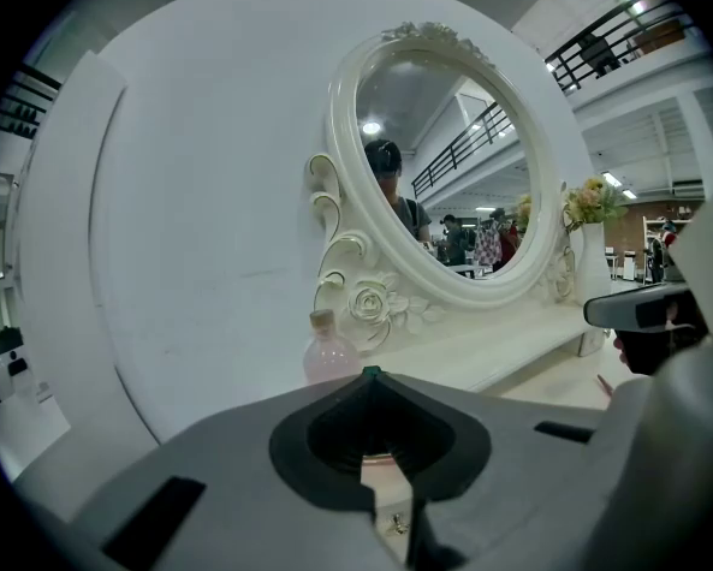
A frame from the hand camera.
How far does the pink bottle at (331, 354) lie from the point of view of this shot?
216 mm.
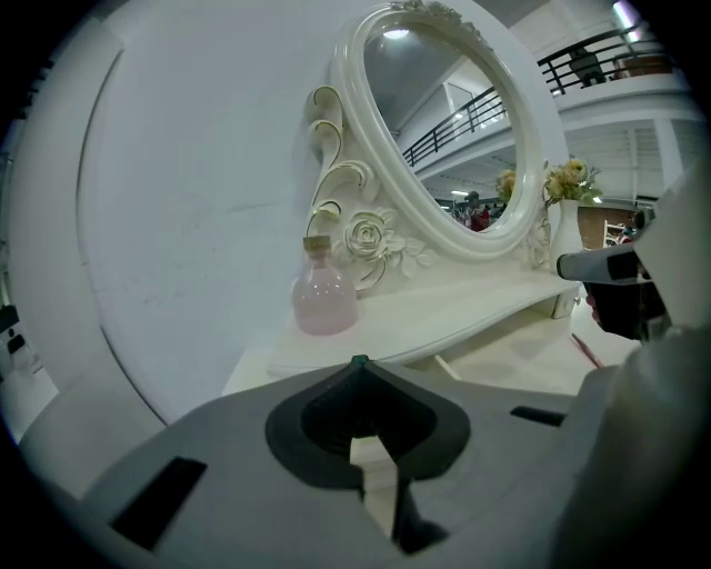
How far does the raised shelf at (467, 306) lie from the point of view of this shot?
212 mm.
